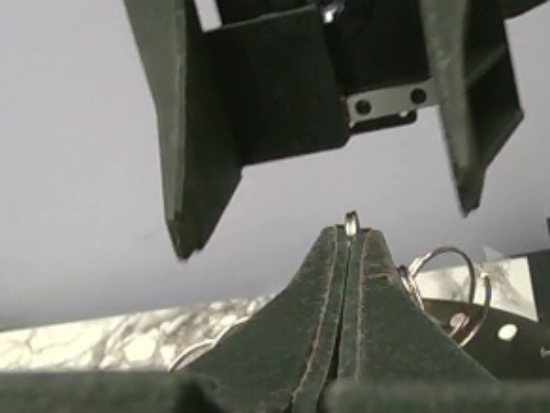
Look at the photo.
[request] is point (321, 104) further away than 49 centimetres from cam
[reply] no
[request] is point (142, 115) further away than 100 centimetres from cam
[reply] no
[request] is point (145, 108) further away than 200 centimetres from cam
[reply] no
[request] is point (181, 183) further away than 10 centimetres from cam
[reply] yes
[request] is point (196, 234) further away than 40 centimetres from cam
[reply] no
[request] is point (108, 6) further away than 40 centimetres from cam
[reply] yes
